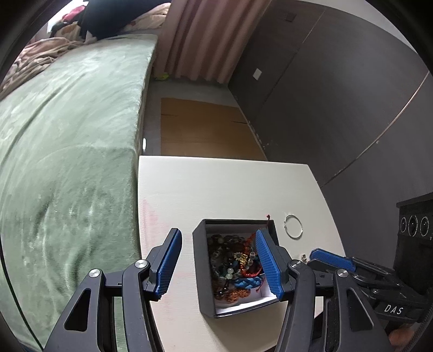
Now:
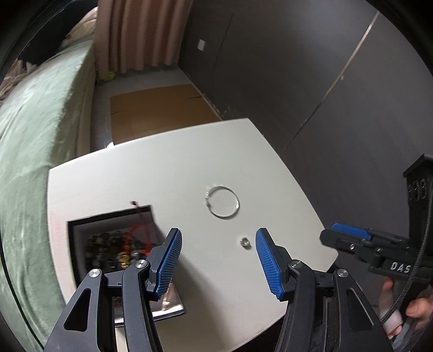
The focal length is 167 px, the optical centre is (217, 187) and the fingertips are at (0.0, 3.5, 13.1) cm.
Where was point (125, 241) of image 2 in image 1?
[245, 244]
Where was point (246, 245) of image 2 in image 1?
[304, 260]
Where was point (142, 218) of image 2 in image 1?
[263, 228]
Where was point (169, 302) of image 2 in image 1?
[260, 294]
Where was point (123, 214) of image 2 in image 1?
[253, 223]
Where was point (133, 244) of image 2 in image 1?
[250, 246]
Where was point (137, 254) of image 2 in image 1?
[254, 255]
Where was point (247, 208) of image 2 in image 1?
[306, 234]
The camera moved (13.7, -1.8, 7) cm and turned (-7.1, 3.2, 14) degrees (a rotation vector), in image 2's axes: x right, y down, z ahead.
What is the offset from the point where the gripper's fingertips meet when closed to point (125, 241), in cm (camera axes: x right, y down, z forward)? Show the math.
Match in image 1: (245, 244)
Lens distortion: too large to triangulate
Estimated depth ≈ 15.3 cm
Right of the camera ≈ -9.9 cm
Down from the camera ≈ 5.8 cm
From the fingertips = (right, down, depth) - fingertips = (-9.9, 5.8, 15.3) - (0.0, 3.5, 13.1) = (-9.9, 2.3, 2.2) cm
Between the fingers? no
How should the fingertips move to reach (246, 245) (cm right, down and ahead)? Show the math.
Match in image 1: (304, 260)
Lens distortion: too large to triangulate
Estimated depth ≈ 22.2 cm
Right of the camera ≈ 4.0 cm
Down from the camera ≈ 8.1 cm
From the fingertips = (right, down, depth) - fingertips = (4.0, 8.1, 22.2) - (0.0, 3.5, 13.1) = (4.0, 4.6, 9.1) cm
Between the fingers? no
